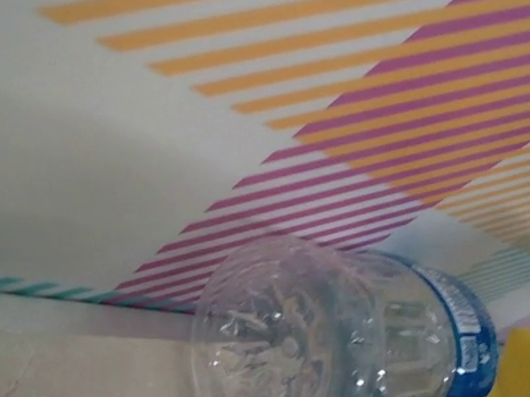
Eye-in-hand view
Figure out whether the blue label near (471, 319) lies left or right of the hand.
Right
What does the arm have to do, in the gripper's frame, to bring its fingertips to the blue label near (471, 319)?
Right: 8.8 centimeters, down: 6.6 centimeters, forward: 8.0 centimeters
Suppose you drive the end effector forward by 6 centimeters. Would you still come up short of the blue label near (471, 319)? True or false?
True
